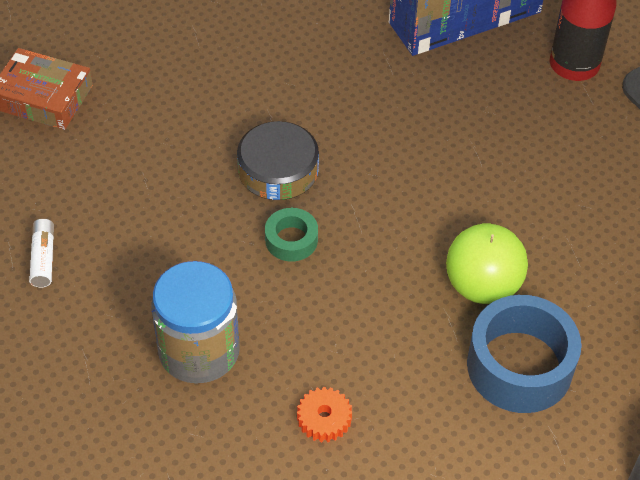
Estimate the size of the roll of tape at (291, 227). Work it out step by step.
Actual span ≈ 5.7 cm
Edge pixels: (291, 208), (291, 261)
Span in the image = 261 − 208 = 53 px
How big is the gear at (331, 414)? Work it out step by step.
Actual span ≈ 4.9 cm
Edge pixels: (297, 414), (351, 414)
Span in the image = 351 − 297 = 54 px
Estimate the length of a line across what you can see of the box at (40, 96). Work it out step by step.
Actual span ≈ 7.5 cm
Edge pixels: (34, 120), (52, 57)
Span in the image = √((52 − 34)² + (120 − 57)²) = 66 px
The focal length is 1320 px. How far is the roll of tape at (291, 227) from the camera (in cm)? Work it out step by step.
Depth = focal length × actual span / span in the image = 1320 × 5.7 / 53 = 142.0 cm
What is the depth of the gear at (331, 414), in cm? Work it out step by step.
Depth = focal length × actual span / span in the image = 1320 × 4.9 / 54 = 119.8 cm
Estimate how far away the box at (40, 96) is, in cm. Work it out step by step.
Depth = focal length × actual span / span in the image = 1320 × 7.5 / 66 = 150.0 cm
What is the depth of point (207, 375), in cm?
122.7
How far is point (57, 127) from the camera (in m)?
1.426
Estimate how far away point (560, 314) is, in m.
1.236
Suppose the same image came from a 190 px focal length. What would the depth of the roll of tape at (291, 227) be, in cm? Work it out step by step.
Depth = focal length × actual span / span in the image = 190 × 5.7 / 53 = 20.4 cm
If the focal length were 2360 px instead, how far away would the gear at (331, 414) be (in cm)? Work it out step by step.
Depth = focal length × actual span / span in the image = 2360 × 4.9 / 54 = 214.1 cm
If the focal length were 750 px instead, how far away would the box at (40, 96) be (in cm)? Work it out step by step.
Depth = focal length × actual span / span in the image = 750 × 7.5 / 66 = 85.2 cm
